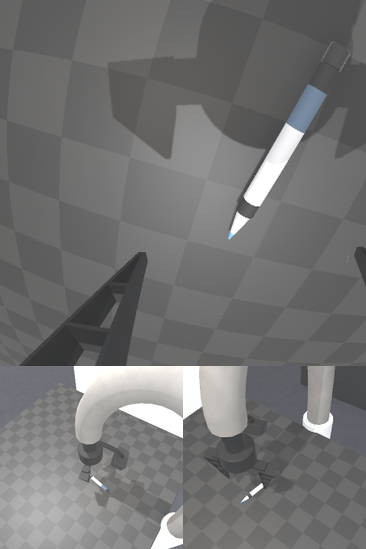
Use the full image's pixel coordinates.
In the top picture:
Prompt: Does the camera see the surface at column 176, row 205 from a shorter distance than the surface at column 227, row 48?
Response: no

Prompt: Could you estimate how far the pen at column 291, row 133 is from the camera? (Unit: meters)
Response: approx. 0.129 metres

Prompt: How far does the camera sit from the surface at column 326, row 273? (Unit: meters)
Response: approx. 0.179 metres

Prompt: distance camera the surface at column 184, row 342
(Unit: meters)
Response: approx. 0.237 metres

